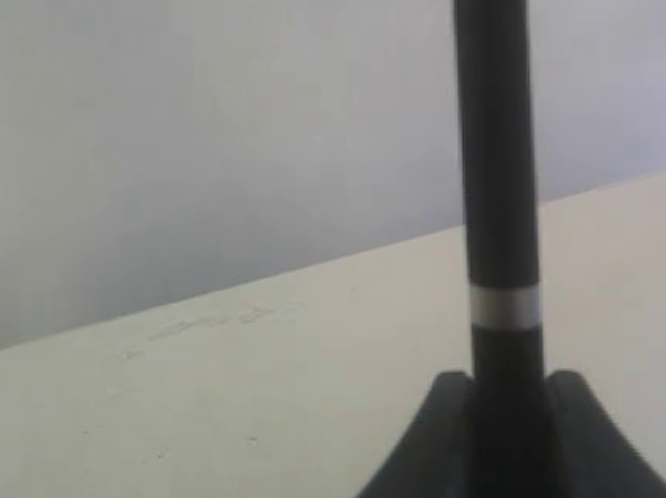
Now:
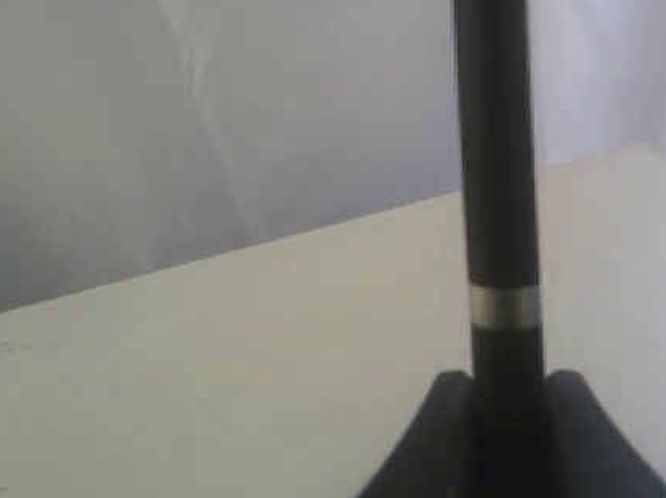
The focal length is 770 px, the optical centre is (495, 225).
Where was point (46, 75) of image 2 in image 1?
[301, 72]
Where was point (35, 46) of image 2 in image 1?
[292, 44]
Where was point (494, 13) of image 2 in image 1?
moved
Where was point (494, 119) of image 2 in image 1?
moved
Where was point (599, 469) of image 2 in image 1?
on the gripper
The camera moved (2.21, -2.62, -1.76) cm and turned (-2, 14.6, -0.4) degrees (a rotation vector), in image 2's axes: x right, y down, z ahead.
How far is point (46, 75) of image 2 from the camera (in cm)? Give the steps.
Same point in image 1: (301, 72)
Lens distortion: small
Without the rotation = (301, 72) rotated by (2, -14.6, 0.4) degrees = (71, 24)
Shift in y = 24 − 75 = -51 px
Pixels from centre = 24 − 225 = -201 px
Depth = (focal length × move down − pixels from centre × move ahead) / shift = (770 × (-2.62) − (-201) × (-1.76)) / (-51) = (-2017.4 − 353.76) / (-51) = -2371.16 / (-51) = 46.5 cm
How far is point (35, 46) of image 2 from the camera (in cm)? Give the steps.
Same point in image 1: (292, 44)
Lens distortion: small
Without the rotation = (292, 44) rotated by (2, -14.6, 0.4) degrees = (60, -9)
Shift in y = -9 − 46 = -55 px
Pixels from centre = -9 − 225 = -234 px
Depth = (focal length × move down − pixels from centre × move ahead) / shift = (770 × (-2.62) − (-234) × (-1.76)) / (-55) = (-2017.4 − 411.84) / (-55) = -2429.24 / (-55) = 44.2 cm
